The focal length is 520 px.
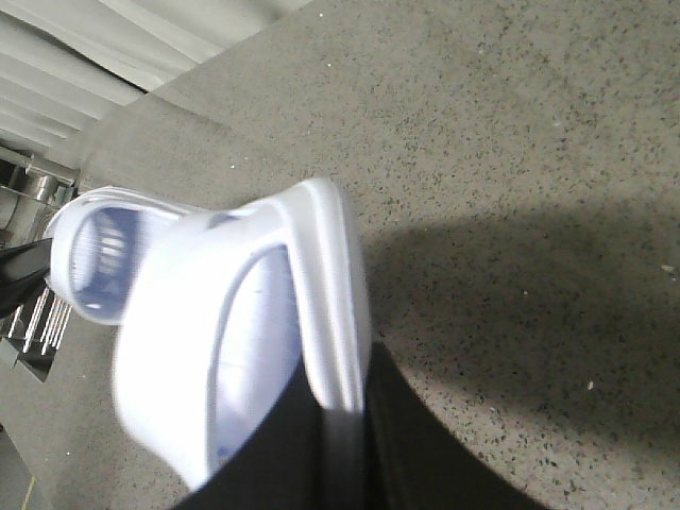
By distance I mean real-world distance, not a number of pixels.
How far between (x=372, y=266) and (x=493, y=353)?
0.382 ft

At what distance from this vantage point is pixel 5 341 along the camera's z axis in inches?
44.86

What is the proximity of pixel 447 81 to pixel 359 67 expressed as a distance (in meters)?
0.117

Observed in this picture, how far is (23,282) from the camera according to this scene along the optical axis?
455mm

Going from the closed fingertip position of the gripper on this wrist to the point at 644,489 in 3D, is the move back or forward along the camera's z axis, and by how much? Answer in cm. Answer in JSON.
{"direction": "forward", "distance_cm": 9.3}

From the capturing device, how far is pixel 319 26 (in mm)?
550

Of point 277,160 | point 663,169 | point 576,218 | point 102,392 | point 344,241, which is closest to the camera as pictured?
point 344,241

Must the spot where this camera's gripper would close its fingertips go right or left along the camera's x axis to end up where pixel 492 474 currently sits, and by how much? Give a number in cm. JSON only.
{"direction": "right", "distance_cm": 1.8}

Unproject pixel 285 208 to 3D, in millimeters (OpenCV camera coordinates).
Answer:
(-13, -8, 115)

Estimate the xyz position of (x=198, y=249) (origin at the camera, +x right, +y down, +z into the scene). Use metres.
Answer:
(-0.039, 0.001, 0.139)

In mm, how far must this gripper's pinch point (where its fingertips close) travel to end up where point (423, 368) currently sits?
202

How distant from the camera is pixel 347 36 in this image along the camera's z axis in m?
0.498

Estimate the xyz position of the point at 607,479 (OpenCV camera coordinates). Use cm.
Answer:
(11.1, 9.9, 22.1)

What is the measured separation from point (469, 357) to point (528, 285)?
0.051m

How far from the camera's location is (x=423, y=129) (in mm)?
377

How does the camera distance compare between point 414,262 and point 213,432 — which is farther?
point 414,262

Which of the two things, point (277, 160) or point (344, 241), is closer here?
point (344, 241)

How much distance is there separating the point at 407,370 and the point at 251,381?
0.179 metres

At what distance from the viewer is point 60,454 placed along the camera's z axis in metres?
0.690

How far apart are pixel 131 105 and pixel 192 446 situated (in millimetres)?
1018

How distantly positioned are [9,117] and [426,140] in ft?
4.488

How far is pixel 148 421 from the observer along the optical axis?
139 mm

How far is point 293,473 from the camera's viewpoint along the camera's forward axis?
6.8 cm

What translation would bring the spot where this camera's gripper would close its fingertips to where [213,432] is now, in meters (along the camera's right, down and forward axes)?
(-0.032, 0.013, 0.007)

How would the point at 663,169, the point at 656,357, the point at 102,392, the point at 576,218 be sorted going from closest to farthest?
the point at 656,357 < the point at 663,169 < the point at 576,218 < the point at 102,392

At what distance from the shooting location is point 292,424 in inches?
3.22

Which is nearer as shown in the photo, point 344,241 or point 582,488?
point 344,241
